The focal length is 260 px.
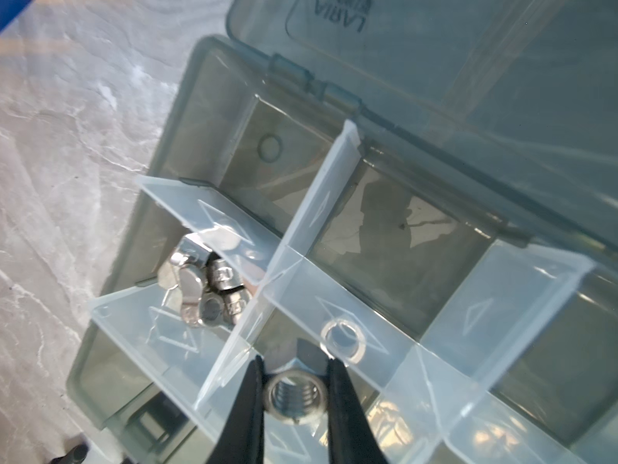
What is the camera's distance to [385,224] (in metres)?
0.14

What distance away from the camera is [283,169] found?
149 millimetres

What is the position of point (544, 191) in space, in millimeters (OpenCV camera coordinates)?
(103, -17, 119)

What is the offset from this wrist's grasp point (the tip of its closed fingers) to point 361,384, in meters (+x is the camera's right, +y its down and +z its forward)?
(0.034, 0.032, 0.053)

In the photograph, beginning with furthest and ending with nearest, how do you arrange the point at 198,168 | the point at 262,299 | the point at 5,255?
the point at 5,255 → the point at 198,168 → the point at 262,299

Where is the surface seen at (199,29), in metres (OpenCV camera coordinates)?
(-0.069, -0.119, 0.157)

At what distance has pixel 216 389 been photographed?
12.4 cm

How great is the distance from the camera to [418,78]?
0.13 m

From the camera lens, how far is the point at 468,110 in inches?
4.84

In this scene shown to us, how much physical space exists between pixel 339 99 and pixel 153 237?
0.12 meters

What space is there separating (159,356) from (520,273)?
5.96 inches

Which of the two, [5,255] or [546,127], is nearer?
[546,127]

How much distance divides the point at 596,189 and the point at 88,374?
27.2 centimetres

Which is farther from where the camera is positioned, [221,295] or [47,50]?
[47,50]

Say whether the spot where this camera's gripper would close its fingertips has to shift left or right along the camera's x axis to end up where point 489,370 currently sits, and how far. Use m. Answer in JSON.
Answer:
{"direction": "right", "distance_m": 0.058}

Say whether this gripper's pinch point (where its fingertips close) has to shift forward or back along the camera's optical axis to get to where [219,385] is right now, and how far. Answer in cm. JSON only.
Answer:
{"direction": "forward", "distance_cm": 3.1}

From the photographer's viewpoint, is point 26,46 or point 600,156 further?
point 26,46

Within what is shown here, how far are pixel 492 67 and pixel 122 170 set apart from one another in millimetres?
230

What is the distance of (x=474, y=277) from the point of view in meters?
0.12

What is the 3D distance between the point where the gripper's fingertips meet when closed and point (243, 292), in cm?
5.8

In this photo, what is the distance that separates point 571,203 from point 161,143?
0.593 feet

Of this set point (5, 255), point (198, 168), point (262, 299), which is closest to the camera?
point (262, 299)

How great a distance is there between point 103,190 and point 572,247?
26.0cm

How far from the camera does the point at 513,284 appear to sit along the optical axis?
93 mm

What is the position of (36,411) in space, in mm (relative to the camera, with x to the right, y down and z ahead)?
(-259, 159, 238)

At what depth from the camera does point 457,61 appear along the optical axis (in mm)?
122

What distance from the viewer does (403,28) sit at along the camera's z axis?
0.12m
